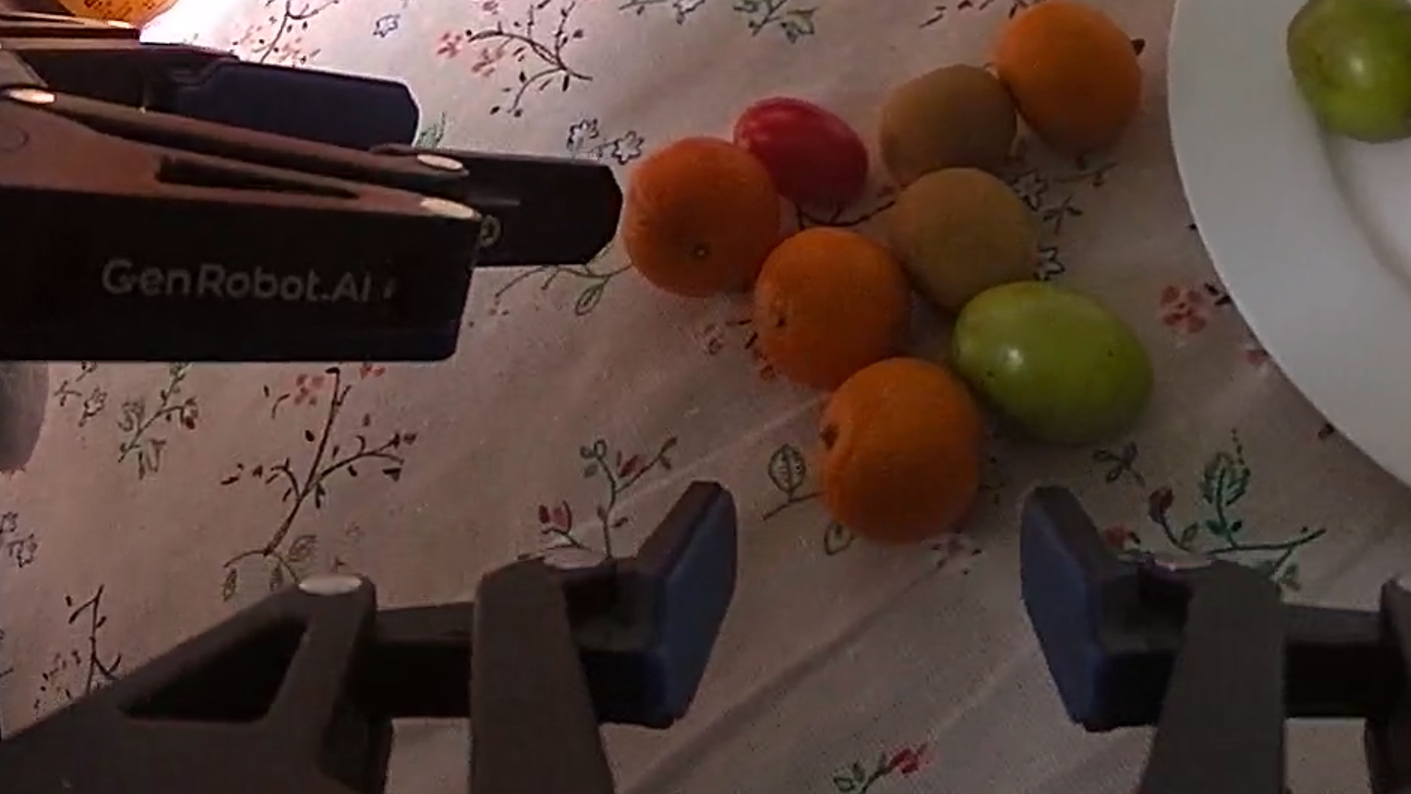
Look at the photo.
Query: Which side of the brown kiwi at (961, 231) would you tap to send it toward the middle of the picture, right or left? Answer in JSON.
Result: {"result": "right"}
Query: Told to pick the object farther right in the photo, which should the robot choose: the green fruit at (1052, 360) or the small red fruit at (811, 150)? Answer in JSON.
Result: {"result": "the green fruit"}
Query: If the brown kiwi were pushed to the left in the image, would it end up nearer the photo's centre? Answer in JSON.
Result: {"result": "yes"}
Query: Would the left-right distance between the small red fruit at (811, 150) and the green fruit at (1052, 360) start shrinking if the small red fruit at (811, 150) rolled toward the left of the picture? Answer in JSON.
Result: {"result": "no"}
